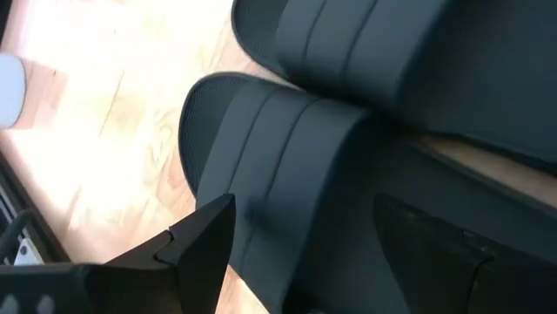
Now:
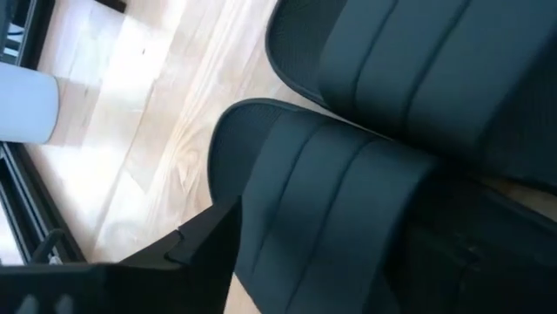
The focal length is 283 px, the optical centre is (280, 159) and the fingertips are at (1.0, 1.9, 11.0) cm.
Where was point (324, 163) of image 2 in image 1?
[274, 124]
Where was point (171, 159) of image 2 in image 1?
[145, 136]
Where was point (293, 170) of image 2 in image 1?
[249, 136]
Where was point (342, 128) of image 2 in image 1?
[293, 94]
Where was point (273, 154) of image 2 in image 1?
[233, 120]
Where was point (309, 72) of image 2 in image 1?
[268, 46]
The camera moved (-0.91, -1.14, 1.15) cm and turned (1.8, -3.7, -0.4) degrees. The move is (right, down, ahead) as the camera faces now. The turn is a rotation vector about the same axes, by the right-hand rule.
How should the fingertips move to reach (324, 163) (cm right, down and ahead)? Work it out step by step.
Match in image 1: (274, 124)
Lens distortion: small
Without the rotation = (274, 124) rotated by (-1.8, 3.7, 0.4) degrees = (292, 133)
Disparity in x = 292 − 324 = -32 px
Pixels from centre = 292 − 280 = 12 px
Depth = (focal length × move right − pixels from centre × move ahead) / disparity = (283 × (-0.91) − 12 × 1.15) / (-32) = (-257.53 − 13.8) / (-32) = -271.33 / (-32) = 8.5 cm
Right of the camera = (x − centre x) × depth / focal length = (324 − 280) × 8.5 / 283 = 1.3 cm
Down from the camera = (y − centre y) × depth / focal length = (163 − 159) × 8.5 / 283 = 0.1 cm
From the fingertips = (right, down, depth) − fingertips = (1.3, 0.1, 8.5) − (1.0, 1.9, 11.0) = (0.3, -1.8, -2.5) cm
Between the fingers? no
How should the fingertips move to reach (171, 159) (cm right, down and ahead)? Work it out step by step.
Match in image 1: (145, 136)
Lens distortion: small
Without the rotation = (145, 136) rotated by (-1.8, 3.7, 0.4) degrees = (167, 145)
Disparity in y = 145 − 159 = -14 px
Pixels from centre = 145 − 159 = -14 px
Depth = (focal length × move down − pixels from centre × move ahead) / disparity = (283 × (-1.14) − (-14) × 1.15) / (-14) = (-322.62 − (-16.1)) / (-14) = -306.52 / (-14) = 21.9 cm
Right of the camera = (x − centre x) × depth / focal length = (171 − 280) × 21.9 / 283 = -8.4 cm
Down from the camera = (y − centre y) × depth / focal length = (159 − 159) × 21.9 / 283 = 0.0 cm
From the fingertips = (right, down, depth) − fingertips = (-8.4, 0.0, 21.9) − (1.0, 1.9, 11.0) = (-9.4, -1.9, 10.9) cm
Between the fingers? no
